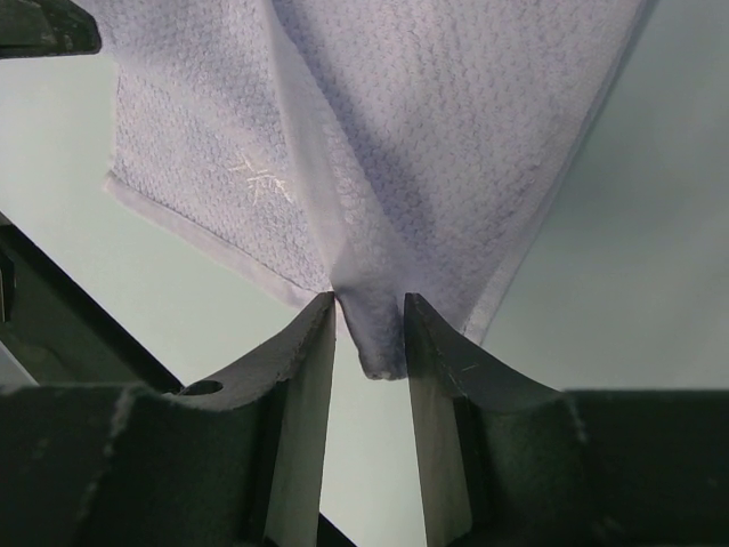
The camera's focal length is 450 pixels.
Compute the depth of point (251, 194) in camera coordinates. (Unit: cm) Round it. That's 21 cm.
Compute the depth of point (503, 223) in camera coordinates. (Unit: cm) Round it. That's 15 cm.
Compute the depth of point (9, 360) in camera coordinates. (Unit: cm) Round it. That's 38 cm.
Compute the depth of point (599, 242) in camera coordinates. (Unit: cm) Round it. That's 14 cm.
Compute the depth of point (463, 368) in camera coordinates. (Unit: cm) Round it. That's 8 cm.
